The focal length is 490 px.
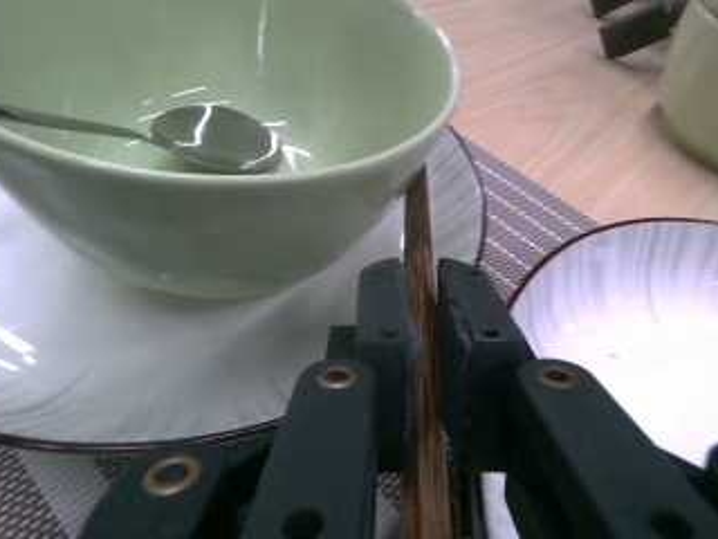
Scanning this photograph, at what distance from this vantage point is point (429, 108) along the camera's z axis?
0.130m

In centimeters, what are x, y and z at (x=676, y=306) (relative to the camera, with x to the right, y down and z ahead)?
(10.4, 1.2, 15.5)

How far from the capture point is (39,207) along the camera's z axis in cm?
9.6

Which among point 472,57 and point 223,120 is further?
point 472,57

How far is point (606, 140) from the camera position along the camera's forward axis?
0.854ft

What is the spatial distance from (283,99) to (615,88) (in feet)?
0.775

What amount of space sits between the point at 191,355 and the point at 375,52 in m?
0.107

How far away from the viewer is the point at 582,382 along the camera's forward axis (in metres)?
0.067

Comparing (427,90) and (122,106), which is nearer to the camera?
(427,90)

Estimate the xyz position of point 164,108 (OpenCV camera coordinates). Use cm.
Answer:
(-6.9, -5.7, 17.5)

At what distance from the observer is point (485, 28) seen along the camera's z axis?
0.334m

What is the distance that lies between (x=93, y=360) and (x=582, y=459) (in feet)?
0.422

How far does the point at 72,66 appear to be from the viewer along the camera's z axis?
146 millimetres

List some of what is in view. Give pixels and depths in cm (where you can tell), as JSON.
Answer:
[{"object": "metal spoon", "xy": [209, 135]}, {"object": "smaller white plate", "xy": [7, 337], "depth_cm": 13.1}, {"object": "thin brown chopstick", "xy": [418, 241], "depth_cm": 11.1}]

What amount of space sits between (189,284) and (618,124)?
263 millimetres

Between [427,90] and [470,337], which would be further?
[427,90]

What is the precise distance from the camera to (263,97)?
182mm

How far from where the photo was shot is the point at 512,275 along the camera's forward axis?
18.2 cm
